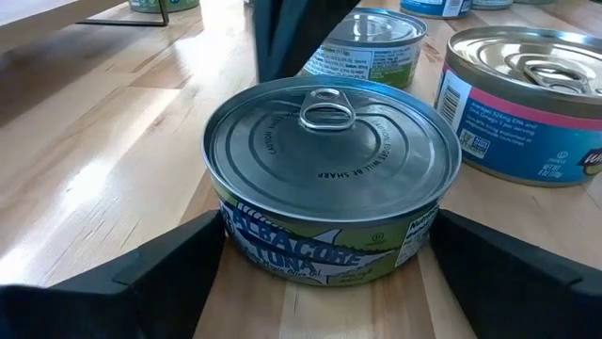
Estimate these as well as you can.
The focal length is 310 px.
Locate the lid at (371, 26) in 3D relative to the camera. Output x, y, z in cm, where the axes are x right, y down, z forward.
4.5, -9.6, 20.1

